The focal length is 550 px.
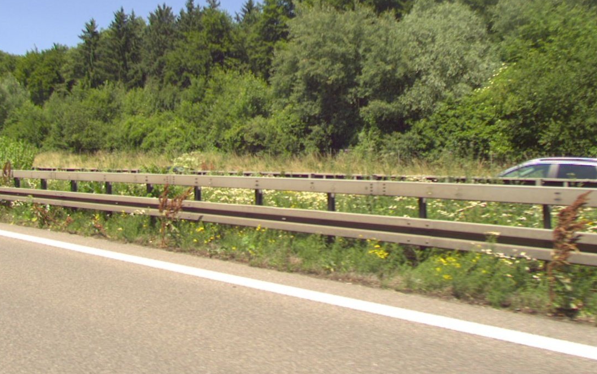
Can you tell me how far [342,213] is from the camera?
27.4 feet

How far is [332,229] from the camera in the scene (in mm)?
7167

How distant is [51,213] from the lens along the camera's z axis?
11.1m

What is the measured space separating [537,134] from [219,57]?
164 ft

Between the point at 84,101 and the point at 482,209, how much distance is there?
210 feet

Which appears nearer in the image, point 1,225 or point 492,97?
point 1,225

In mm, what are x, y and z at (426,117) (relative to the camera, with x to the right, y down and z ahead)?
(9150, -4983, 40946)

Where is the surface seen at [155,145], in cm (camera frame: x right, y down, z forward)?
(-1383, -387, 5161)

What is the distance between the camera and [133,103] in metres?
62.0

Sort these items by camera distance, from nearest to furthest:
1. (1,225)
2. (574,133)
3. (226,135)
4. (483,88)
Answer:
1. (1,225)
2. (574,133)
3. (483,88)
4. (226,135)

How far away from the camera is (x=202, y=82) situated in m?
60.1

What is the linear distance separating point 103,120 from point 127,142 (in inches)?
315

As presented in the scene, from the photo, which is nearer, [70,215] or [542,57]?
[70,215]

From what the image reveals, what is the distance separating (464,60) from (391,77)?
4834mm

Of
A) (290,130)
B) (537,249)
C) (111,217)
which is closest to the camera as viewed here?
(537,249)

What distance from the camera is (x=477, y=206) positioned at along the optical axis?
7376 millimetres

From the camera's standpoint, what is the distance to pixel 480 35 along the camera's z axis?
39396 millimetres

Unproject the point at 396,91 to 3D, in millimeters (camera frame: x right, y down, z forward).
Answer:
(6546, -6345, 37928)

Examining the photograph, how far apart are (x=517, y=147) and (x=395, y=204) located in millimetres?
27464

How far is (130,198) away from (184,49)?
6859cm

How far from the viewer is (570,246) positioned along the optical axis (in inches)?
225

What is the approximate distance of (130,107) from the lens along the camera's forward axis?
6077 centimetres

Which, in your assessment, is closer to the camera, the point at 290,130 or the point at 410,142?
the point at 410,142
